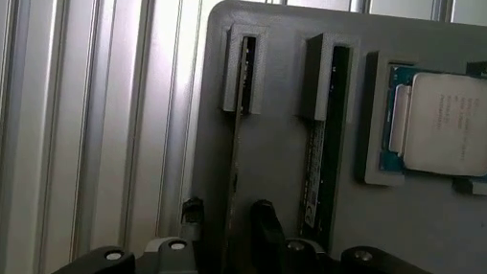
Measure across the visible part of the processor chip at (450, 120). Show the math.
Actual size: about 4.2 cm
Edge pixels: (444, 173), (457, 74)
Size in the image = sqrt((457 - 444)^2 + (173 - 74)^2) = 100 px
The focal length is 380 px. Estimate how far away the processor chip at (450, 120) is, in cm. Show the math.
Distance = focal length * actual size / size in the image = 380 * 4.2 / 100 = 16.0 cm
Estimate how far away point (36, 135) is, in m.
0.179
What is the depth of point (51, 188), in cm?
18.0
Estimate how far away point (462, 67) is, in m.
0.171
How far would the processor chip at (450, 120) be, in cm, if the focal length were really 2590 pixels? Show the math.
Distance = focal length * actual size / size in the image = 2590 * 4.2 / 100 = 108.8 cm
